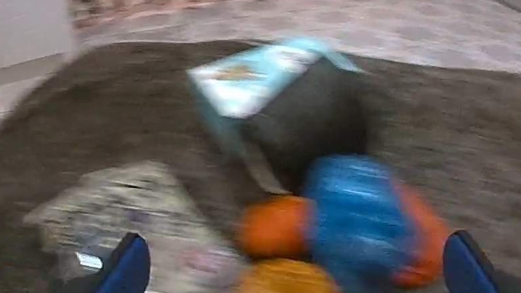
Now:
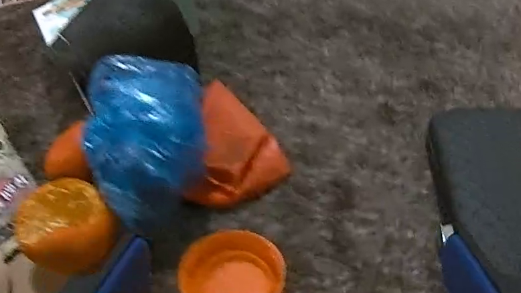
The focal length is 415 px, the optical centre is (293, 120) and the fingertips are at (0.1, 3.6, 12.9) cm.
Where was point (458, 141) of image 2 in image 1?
out of view
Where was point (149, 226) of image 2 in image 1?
out of view
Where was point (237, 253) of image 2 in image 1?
out of view
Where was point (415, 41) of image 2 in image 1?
out of view
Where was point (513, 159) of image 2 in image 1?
out of view
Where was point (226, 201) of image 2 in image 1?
[416, 281]
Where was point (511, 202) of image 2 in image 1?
out of view
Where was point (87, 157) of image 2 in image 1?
[312, 246]
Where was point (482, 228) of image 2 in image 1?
out of view
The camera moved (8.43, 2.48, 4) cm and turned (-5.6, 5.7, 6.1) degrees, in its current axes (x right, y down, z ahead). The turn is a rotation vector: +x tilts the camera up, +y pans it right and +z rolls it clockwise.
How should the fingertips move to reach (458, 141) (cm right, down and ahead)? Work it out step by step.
Match in image 1: out of view, so can't triangulate
Depth by eye ≈ 19.3 cm
Right of the camera ≈ 8.1 cm
Down from the camera ≈ 1.0 cm
From the fingertips = (right, down, depth) - fingertips = (8.1, 1.0, 19.3) - (0.1, 3.6, 12.9) = (8.0, -2.6, 6.4) cm
Between the fingers? no
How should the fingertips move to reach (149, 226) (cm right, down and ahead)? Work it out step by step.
Match in image 1: out of view, so can't triangulate
Depth by eye ≈ 16.0 cm
Right of the camera ≈ -6.0 cm
Down from the camera ≈ 4.4 cm
From the fingertips = (right, down, depth) - fingertips = (-6.0, 4.4, 16.0) - (0.1, 3.6, 12.9) = (-6.1, 0.8, 3.1) cm
Between the fingers? no
